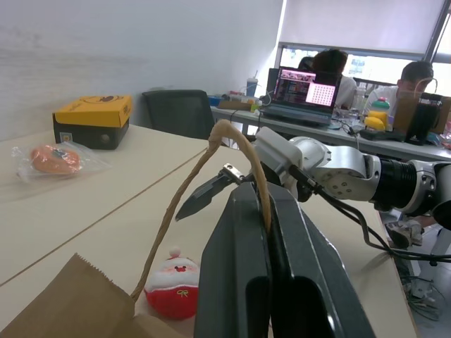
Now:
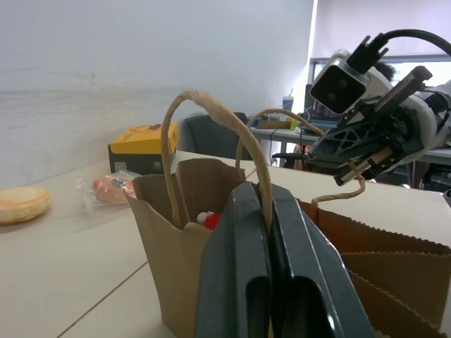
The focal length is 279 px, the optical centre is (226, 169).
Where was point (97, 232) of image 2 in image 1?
[31, 202]
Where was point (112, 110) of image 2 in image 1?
[60, 76]
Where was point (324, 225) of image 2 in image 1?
hidden
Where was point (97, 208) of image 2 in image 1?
[34, 177]
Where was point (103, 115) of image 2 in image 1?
[49, 81]
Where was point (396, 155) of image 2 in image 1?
moved
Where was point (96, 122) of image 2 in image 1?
[41, 89]
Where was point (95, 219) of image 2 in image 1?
[30, 189]
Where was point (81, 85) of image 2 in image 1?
[23, 45]
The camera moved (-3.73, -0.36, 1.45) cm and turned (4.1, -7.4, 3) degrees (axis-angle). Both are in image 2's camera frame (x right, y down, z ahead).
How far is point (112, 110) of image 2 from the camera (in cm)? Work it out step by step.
Same point in image 1: (60, 76)
Lens distortion: small
With the camera's turn undone = (60, 76) rotated by (-4.1, 7.4, -3) degrees = (104, 110)
Disparity in x = 104 - 112 = -8 px, too small to triangulate
Depth by eye ≈ 97.5 cm
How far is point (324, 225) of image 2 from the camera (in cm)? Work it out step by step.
Same point in image 1: hidden, so can't triangulate
Depth by eye ≈ 21.4 cm
